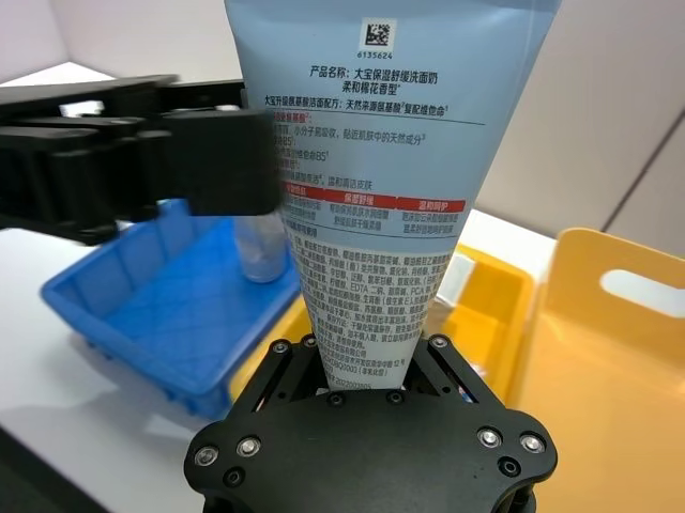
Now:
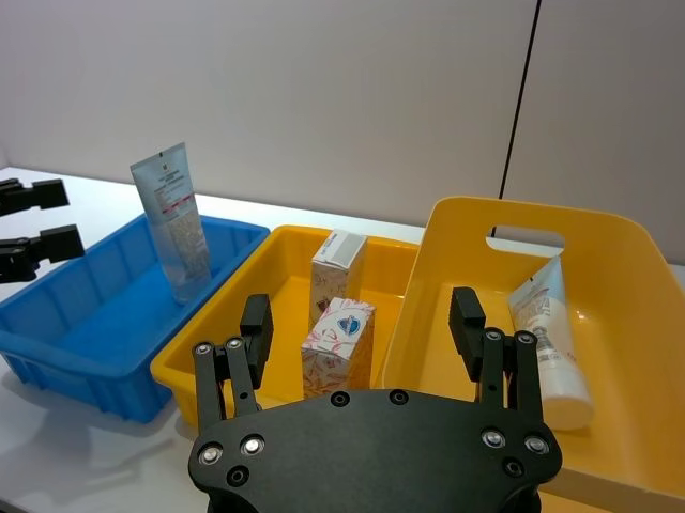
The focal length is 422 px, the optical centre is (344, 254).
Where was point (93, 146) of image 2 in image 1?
[162, 59]
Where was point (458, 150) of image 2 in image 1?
[591, 156]
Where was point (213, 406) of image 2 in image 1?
on the gripper
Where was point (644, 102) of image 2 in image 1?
out of view
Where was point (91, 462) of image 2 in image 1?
[159, 457]
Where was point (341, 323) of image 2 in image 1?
hidden
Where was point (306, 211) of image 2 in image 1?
hidden
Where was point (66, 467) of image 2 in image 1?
[136, 458]
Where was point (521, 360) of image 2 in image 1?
on the gripper
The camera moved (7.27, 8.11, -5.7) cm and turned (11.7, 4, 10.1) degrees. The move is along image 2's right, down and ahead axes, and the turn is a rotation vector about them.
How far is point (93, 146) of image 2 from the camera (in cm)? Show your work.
Same point in image 1: (162, 59)
Lens distortion: small
With the camera's turn undone = (162, 59) rotated by (-11.7, -4, -10.1) degrees = (115, 186)
Disparity in y = 186 − 146 = 40 px
Pixels from centre = 186 − 254 = -68 px
Depth = (focal length × move down − pixels from centre × move ahead) ÷ disparity = (422 × 8.11 − (-68) × (-5.7)) ÷ 40 = (3422.42 − 387.6) ÷ 40 = 3034.82 ÷ 40 = 75.9 cm
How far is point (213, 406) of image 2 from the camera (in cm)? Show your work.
Same point in image 1: it moves with the camera, so can't triangulate
Depth ≈ 12.8 cm
